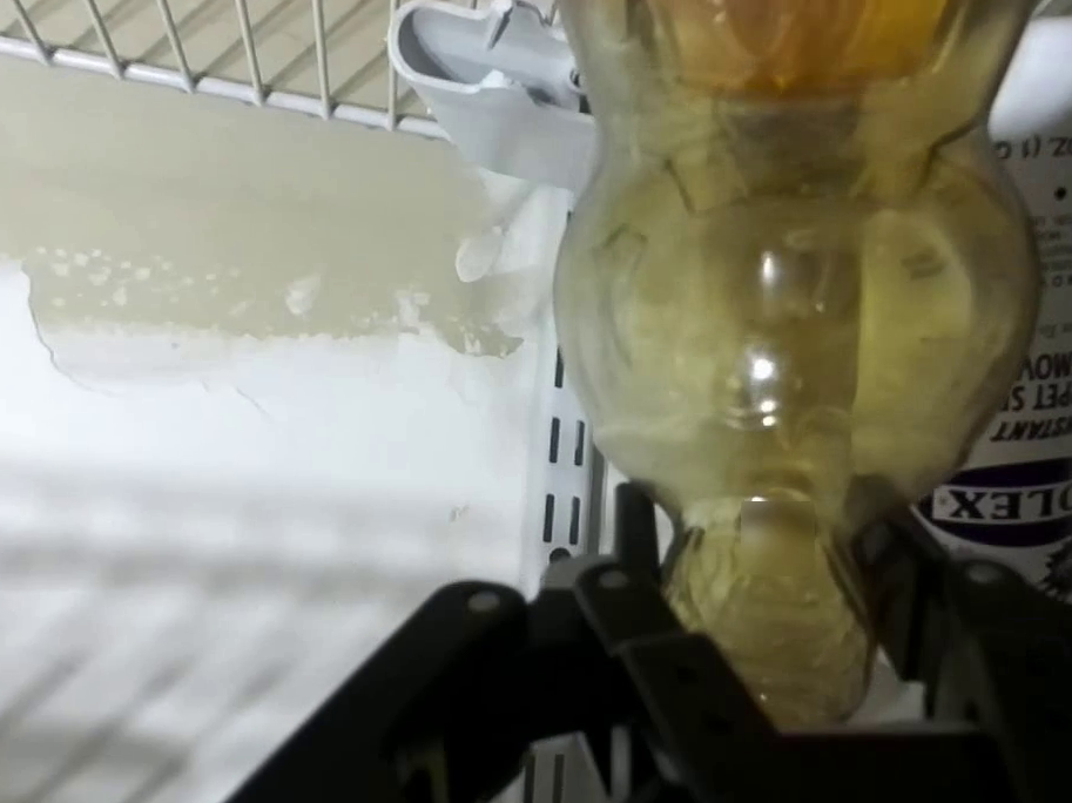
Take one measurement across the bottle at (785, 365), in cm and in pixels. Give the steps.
Actual size ≈ 7.6 cm
Edge pixels: (566, 365), (1019, 365)
Size in pixels = 1019 - 566 = 453 px
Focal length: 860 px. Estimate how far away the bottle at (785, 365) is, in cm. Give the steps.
Depth = focal length · actual size / size in pixels = 860 · 7.6 / 453 = 14.4 cm
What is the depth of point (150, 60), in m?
0.36
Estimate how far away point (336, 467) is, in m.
0.34
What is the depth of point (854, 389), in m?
0.14
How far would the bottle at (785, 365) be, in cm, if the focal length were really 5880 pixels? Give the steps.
Depth = focal length · actual size / size in pixels = 5880 · 7.6 / 453 = 98.6 cm
